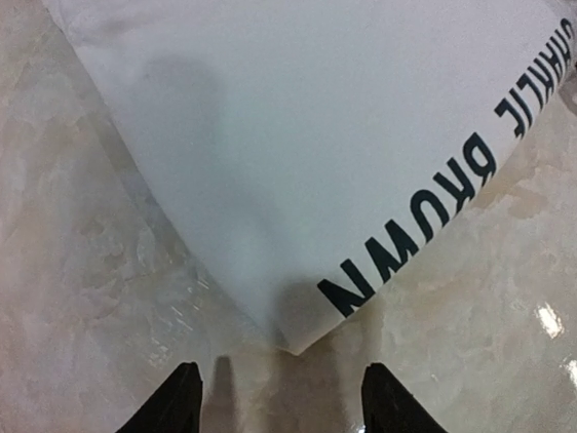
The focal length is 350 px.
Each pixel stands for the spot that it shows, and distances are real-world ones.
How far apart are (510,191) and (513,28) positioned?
0.287 ft

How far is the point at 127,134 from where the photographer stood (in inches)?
5.39

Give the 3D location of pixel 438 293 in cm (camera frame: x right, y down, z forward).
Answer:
(6.3, 3.3, 13.6)

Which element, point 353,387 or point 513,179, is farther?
point 513,179

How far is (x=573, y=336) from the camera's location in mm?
133

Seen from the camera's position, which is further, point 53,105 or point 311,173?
point 53,105

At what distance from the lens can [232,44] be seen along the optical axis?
5.48 inches

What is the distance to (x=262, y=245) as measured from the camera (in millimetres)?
123

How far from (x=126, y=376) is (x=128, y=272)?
0.044 metres

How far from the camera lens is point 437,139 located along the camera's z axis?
12.8 centimetres

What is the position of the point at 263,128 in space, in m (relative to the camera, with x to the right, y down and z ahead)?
(-0.010, -0.033, 0.130)

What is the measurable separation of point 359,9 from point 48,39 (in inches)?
7.01

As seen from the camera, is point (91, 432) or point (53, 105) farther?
point (53, 105)

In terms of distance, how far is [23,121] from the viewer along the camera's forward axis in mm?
144

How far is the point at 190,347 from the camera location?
0.128m

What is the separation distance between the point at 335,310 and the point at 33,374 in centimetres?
13.9

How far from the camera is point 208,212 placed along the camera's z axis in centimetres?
12.8

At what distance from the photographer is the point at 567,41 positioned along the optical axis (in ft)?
0.454

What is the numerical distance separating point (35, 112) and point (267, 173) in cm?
13.3

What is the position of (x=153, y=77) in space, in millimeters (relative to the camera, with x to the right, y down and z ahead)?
(-59, -61, 138)
